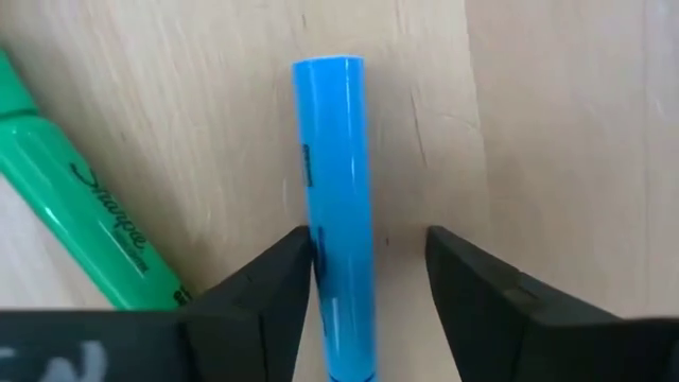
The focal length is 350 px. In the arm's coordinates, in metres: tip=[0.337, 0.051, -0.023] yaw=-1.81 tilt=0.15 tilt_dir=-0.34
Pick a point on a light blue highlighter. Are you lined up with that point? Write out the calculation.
Light blue highlighter: pixel (334, 202)
Going straight down, the gripper lands at: (374, 250)
Gap right in the image ~ -0.013 m
Gap up in the image ~ 0.023 m
Image right, in the arm's axes = (cos(yaw), sin(yaw)) = (cos(-1.81), sin(-1.81)) = (-0.237, -0.972)
Image up, in the arm's axes = (-sin(yaw), cos(yaw)) = (0.972, -0.237)
Move = gap right * image right + gap up * image up = -0.013 * (-0.237, -0.972) + 0.023 * (0.972, -0.237) = (0.025, 0.007) m
Target = tip + move = (0.337, 0.051) + (0.025, 0.007) = (0.362, 0.058) m
Distance to move = sqrt(0.025**2 + 0.007**2) = 0.026 m
Lined up (within 0.02 m)? 0.026 >= 0.02, so no
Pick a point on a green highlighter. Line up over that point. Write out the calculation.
Green highlighter: pixel (73, 202)
Going straight down, the gripper lands at: (374, 250)
Gap right in the image ~ -0.072 m
Gap up in the image ~ 0.022 m
Image right, in the arm's axes = (cos(yaw), sin(yaw)) = (cos(-1.81), sin(-1.81)) = (-0.237, -0.972)
Image up, in the arm's axes = (-sin(yaw), cos(yaw)) = (0.972, -0.237)
Move = gap right * image right + gap up * image up = -0.072 * (-0.237, -0.972) + 0.022 * (0.972, -0.237) = (0.038, 0.065) m
Target = tip + move = (0.337, 0.051) + (0.038, 0.065) = (0.375, 0.116) m
Distance to move = sqrt(0.038**2 + 0.065**2) = 0.075 m
Lined up before the move (within 0.02 m)? 0.075 >= 0.02, so no
